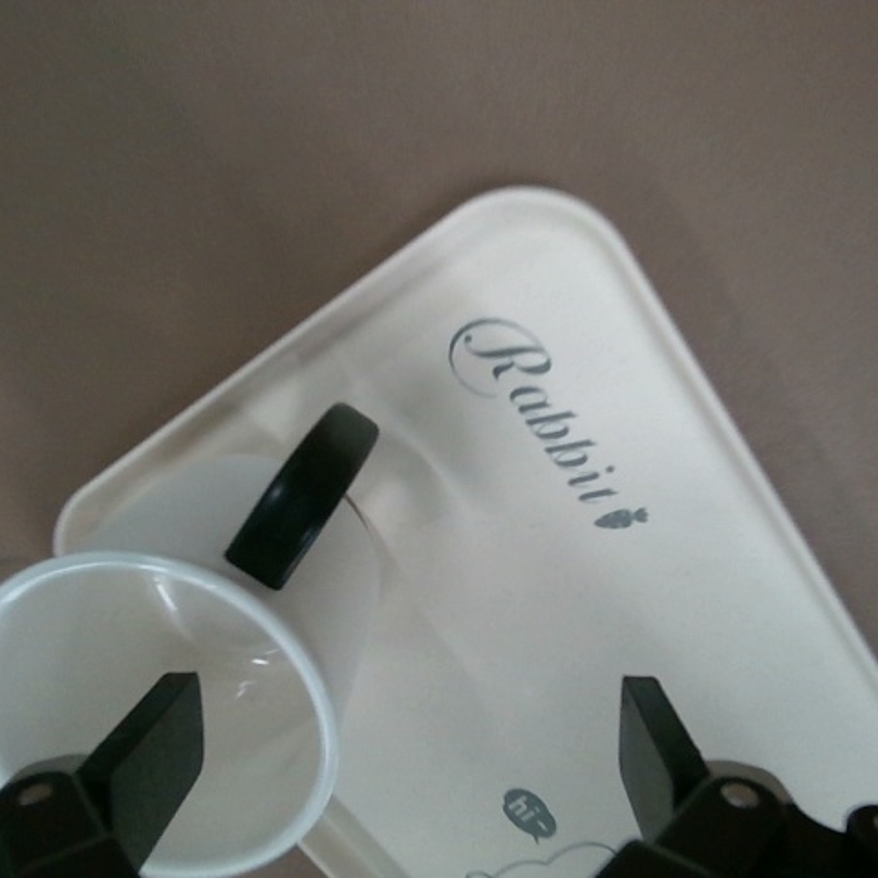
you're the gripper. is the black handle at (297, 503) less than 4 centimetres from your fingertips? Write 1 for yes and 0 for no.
0
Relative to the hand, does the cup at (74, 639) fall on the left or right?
left
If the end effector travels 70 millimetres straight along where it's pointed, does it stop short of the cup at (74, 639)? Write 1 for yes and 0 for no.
0
